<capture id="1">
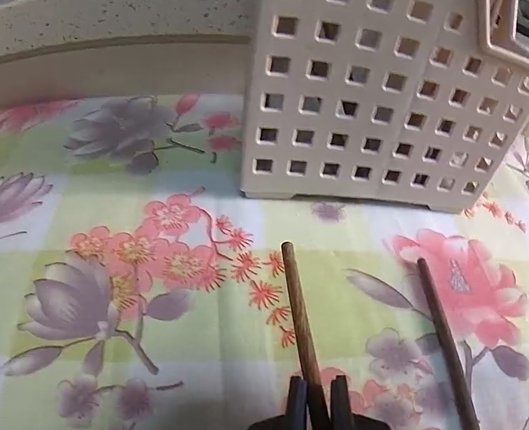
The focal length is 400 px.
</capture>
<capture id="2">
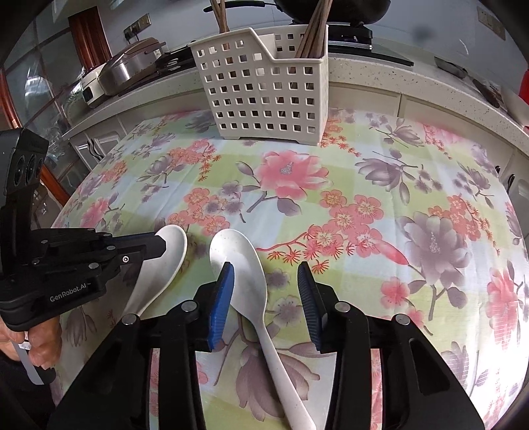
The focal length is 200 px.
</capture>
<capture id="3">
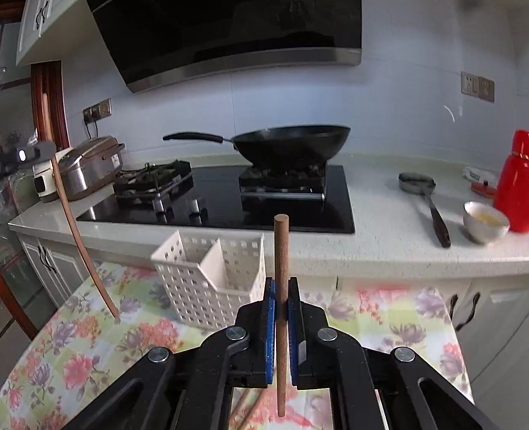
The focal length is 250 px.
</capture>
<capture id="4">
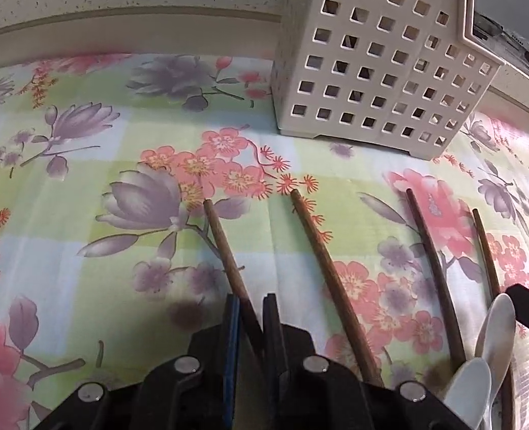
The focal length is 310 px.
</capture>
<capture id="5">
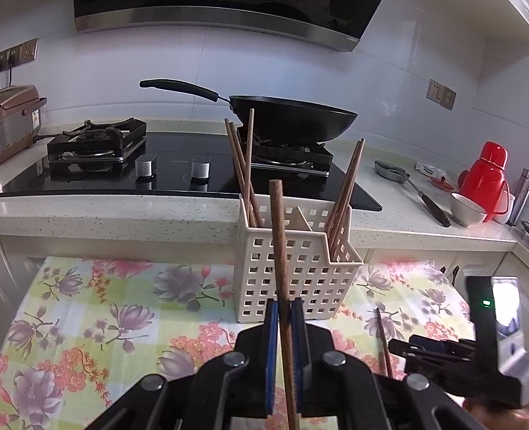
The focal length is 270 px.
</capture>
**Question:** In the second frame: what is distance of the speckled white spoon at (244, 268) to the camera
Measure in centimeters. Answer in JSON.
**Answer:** {"estimate_cm": 13.7}

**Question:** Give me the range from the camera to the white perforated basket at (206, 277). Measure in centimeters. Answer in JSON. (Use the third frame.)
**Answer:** {"estimate_cm": 30.5}

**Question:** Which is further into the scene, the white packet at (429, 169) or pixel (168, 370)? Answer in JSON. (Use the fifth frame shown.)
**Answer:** {"estimate": "white packet at (429, 169)"}

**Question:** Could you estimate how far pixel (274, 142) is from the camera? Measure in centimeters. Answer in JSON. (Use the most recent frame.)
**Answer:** {"estimate_cm": 58.0}

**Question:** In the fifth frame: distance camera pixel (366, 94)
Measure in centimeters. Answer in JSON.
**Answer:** {"estimate_cm": 88.6}

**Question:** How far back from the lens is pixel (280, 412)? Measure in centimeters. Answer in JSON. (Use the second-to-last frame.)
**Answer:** {"estimate_cm": 6.3}

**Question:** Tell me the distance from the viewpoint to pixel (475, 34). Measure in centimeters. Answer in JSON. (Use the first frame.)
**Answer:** {"estimate_cm": 14.1}

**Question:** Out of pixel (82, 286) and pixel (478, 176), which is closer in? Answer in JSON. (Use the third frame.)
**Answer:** {"estimate": "pixel (82, 286)"}

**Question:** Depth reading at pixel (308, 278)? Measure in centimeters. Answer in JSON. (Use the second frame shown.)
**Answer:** {"estimate_cm": 10.1}

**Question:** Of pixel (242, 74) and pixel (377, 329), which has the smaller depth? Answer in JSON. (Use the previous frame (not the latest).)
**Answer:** {"estimate": "pixel (377, 329)"}

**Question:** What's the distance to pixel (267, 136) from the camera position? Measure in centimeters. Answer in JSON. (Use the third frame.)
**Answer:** {"estimate_cm": 73.3}

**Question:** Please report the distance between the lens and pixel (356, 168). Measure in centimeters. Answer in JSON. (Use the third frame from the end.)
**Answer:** {"estimate_cm": 79.3}

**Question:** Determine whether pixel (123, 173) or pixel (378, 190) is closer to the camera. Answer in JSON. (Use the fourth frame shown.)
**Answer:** {"estimate": "pixel (123, 173)"}

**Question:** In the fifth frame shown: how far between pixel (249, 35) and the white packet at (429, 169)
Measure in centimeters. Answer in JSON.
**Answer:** {"estimate_cm": 84.6}

